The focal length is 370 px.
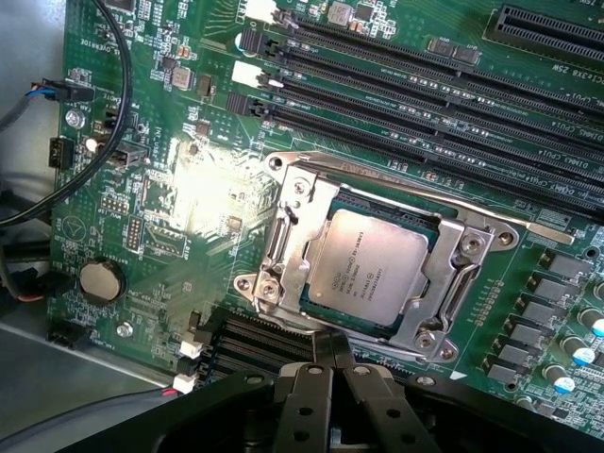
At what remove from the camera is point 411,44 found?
5.05 inches

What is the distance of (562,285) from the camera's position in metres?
0.14

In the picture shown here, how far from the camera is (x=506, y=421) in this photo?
7.9 cm

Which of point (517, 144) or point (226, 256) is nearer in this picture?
point (517, 144)

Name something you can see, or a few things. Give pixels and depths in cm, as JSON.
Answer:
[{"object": "cpu", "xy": [372, 264], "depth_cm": 14.6}]

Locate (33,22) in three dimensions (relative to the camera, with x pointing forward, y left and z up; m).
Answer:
(0.161, 0.117, 0.091)

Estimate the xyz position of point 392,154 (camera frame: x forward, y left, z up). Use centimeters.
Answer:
(13.7, -3.4, 2.8)

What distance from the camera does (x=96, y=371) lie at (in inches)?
7.06

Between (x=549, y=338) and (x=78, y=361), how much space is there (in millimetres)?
215

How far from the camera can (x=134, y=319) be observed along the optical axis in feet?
0.60

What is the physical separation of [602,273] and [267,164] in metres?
0.14

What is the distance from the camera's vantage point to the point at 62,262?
179mm

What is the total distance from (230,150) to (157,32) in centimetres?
5.2

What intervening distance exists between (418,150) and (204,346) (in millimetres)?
120

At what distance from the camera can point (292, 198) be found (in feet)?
0.48

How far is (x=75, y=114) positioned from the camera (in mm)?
153

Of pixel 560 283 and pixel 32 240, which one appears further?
pixel 32 240

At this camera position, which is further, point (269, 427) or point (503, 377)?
point (503, 377)
